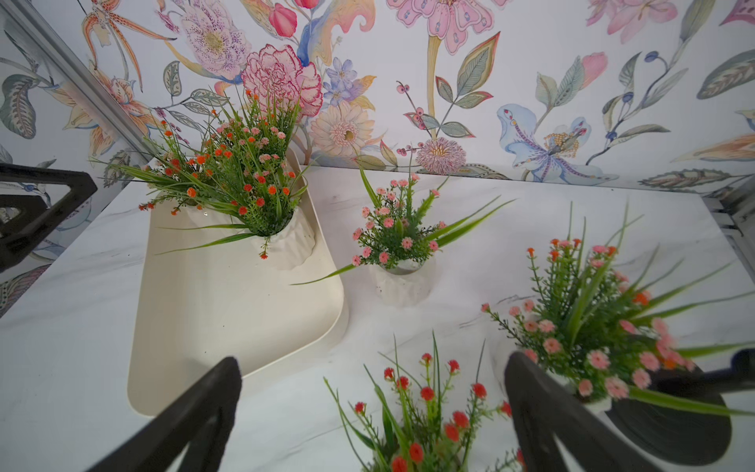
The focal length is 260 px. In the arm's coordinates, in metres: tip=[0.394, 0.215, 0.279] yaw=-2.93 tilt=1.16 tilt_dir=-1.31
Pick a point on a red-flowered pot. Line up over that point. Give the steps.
Red-flowered pot: at (420, 429)
Where the gripper would land: (398, 433)
Gap right in the image ≈ 0.020 m
Gap up in the image ≈ -0.006 m
Image right, in the arm's axes = (cos(yaw), sin(yaw)) = (cos(-2.93), sin(-2.93)) = (-0.978, -0.210)
Image up, in the arm's axes = (-sin(yaw), cos(yaw)) = (0.210, -0.978)
Move = gap right * image right + gap up * image up = 0.020 * (-0.978, -0.210) + (-0.006) * (0.210, -0.978) = (-0.021, 0.002) m
Goal = tip + move = (0.394, 0.215) + (-0.021, 0.002) = (0.373, 0.217) m
Length of the move = sqrt((-0.021)^2 + 0.002^2) = 0.021 m
Lined up before moving (within 0.02 m)? 0.021 >= 0.02, so no
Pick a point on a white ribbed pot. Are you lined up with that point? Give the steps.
White ribbed pot: at (288, 249)
Where the gripper would land: (398, 433)
Gap right in the image ≈ -0.144 m
Gap up in the image ≈ 0.198 m
Image right, in the arm's axes = (cos(yaw), sin(yaw)) = (cos(-2.93), sin(-2.93)) = (-0.978, -0.210)
Image up, in the arm's axes = (-sin(yaw), cos(yaw)) = (0.210, -0.978)
Move = gap right * image right + gap up * image up = -0.144 * (-0.978, -0.210) + 0.198 * (0.210, -0.978) = (0.182, -0.163) m
Goal = tip + move = (0.394, 0.215) + (0.182, -0.163) = (0.576, 0.052) m
Length of the move = sqrt(0.182^2 + (-0.163)^2) = 0.244 m
Lined up (within 0.02 m)? 0.244 >= 0.02, so no
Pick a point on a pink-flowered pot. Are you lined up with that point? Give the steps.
Pink-flowered pot: at (402, 282)
Where the gripper would land: (398, 433)
Gap right in the image ≈ 0.016 m
Gap up in the image ≈ 0.133 m
Image right, in the arm's axes = (cos(yaw), sin(yaw)) = (cos(-2.93), sin(-2.93)) = (-0.978, -0.210)
Image up, in the arm's axes = (-sin(yaw), cos(yaw)) = (0.210, -0.978)
Move = gap right * image right + gap up * image up = 0.016 * (-0.978, -0.210) + 0.133 * (0.210, -0.978) = (0.012, -0.133) m
Goal = tip + move = (0.394, 0.215) + (0.012, -0.133) = (0.406, 0.082) m
Length of the move = sqrt(0.012^2 + (-0.133)^2) = 0.134 m
Lined up (within 0.02 m)? 0.134 >= 0.02, so no
